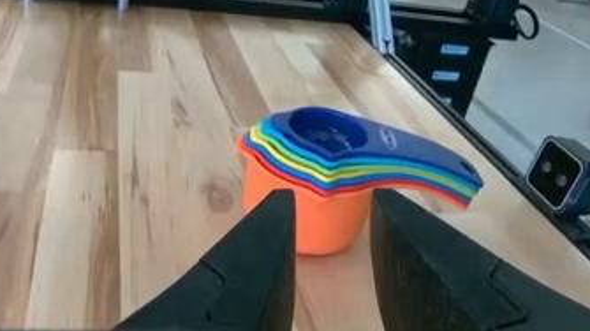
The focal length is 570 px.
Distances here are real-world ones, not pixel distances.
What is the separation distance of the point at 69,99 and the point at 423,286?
44.4cm

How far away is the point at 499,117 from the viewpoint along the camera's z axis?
3.00m

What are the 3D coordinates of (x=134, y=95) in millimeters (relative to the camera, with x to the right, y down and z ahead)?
(-140, -61, 494)

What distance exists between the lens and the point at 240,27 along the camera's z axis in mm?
708

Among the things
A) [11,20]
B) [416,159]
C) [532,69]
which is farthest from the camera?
[532,69]

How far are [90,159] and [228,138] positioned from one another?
111 mm

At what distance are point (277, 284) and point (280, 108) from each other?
45.9 cm

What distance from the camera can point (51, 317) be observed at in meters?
0.28

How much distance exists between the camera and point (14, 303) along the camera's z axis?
0.933 feet

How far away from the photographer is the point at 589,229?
1.410 ft

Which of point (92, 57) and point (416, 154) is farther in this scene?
point (92, 57)

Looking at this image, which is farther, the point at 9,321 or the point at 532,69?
the point at 532,69

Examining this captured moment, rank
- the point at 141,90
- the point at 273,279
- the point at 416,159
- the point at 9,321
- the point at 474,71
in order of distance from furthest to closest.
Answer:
1. the point at 474,71
2. the point at 141,90
3. the point at 416,159
4. the point at 9,321
5. the point at 273,279

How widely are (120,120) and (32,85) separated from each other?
3.61 inches

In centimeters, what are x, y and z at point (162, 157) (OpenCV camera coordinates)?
(-9.7, -0.6, 42.0)

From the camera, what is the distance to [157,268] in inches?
12.74

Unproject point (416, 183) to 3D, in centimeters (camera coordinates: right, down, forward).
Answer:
(7.4, 1.1, 35.1)

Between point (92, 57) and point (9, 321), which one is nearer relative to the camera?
point (9, 321)

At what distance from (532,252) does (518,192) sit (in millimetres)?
81

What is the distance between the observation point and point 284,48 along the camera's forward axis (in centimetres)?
66.5

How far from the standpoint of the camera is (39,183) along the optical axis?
367mm

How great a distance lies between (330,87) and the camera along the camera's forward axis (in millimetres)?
587

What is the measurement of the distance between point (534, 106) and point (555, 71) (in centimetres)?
79.7
